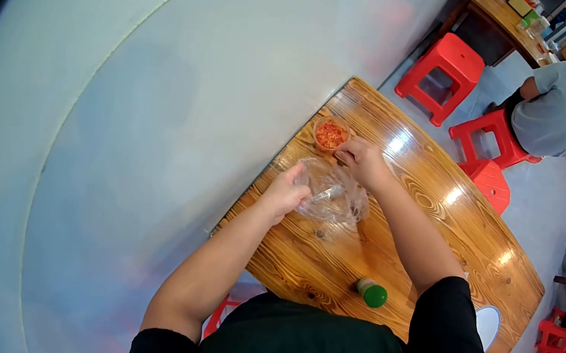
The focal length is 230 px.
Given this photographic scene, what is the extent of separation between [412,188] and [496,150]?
1354 millimetres

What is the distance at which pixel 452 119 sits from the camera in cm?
125.8

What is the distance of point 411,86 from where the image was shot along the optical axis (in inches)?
47.82

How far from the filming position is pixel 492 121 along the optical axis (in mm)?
894

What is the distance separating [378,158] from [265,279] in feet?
1.206

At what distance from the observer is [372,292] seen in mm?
411

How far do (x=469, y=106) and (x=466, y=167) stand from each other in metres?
0.643

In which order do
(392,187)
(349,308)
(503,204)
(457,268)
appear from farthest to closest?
(503,204) > (349,308) > (392,187) > (457,268)

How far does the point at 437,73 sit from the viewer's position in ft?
4.305

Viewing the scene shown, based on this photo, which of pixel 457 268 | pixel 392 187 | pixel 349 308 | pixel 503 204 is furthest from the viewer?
pixel 503 204

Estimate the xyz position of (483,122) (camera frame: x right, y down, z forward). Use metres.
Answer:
(1.207, -0.363, 1.009)

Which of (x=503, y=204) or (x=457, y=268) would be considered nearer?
(x=457, y=268)

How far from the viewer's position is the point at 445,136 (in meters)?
1.279

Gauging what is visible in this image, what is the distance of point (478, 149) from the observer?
1234 mm

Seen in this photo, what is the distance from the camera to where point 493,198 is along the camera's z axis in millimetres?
795

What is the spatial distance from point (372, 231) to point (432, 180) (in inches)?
8.43

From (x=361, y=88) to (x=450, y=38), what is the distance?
3.165 feet

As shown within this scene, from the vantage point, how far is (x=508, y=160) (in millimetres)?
823

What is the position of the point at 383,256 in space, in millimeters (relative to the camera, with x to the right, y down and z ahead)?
(237, 191, 494)

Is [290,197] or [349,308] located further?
[349,308]

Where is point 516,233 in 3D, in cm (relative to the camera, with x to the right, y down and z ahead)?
(198.4, 46.6, 118.4)

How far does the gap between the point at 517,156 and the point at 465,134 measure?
16.13 inches

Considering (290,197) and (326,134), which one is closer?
(290,197)
